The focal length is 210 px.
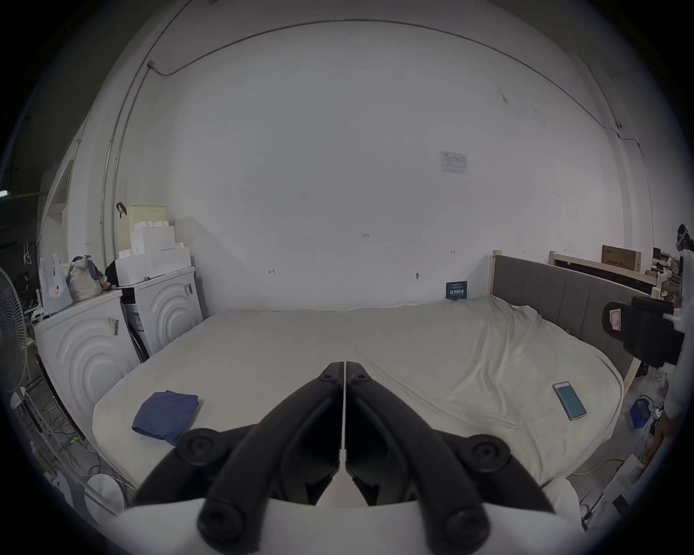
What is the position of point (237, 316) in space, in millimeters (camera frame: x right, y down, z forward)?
(-705, 246, 1180)

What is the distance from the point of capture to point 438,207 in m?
1.25

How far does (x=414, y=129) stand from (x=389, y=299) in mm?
1220

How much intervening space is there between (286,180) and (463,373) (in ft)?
4.64

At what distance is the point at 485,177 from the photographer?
3.916ft

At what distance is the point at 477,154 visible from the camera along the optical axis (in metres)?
1.16

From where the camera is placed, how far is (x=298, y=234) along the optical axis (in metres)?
1.29

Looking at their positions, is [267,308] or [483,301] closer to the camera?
[483,301]

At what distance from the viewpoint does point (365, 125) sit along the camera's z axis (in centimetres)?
114.2

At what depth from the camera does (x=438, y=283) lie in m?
1.35

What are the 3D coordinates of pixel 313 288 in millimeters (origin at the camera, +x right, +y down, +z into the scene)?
(-223, 68, 1355)

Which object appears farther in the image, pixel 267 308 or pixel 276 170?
pixel 267 308

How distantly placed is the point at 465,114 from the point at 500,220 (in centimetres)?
89.3

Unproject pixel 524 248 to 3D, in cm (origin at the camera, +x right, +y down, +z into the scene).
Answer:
(147.2, -24.9, 127.8)

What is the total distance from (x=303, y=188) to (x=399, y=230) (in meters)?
0.68

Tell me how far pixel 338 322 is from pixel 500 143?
1.86m

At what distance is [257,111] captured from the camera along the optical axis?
1.10m

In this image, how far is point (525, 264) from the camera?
0.90 meters

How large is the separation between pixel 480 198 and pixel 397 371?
1346 millimetres

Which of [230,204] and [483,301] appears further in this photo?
[230,204]

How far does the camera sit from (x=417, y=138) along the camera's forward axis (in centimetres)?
115.6
